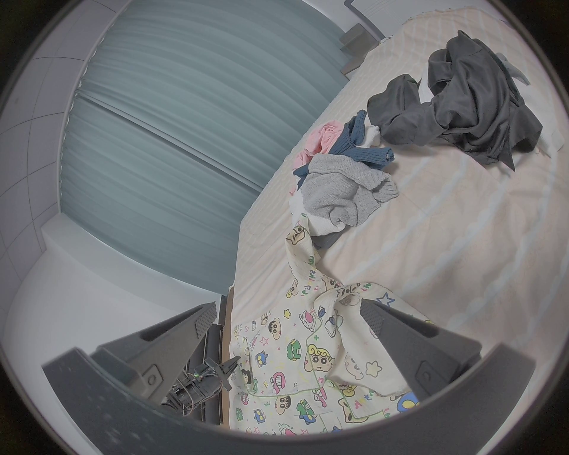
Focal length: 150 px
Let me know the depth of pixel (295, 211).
0.368 m
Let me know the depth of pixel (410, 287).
0.168 m
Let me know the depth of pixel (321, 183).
0.315 m
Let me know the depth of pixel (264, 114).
1.056 m
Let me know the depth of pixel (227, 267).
1.826 m
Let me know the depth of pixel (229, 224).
1.532 m
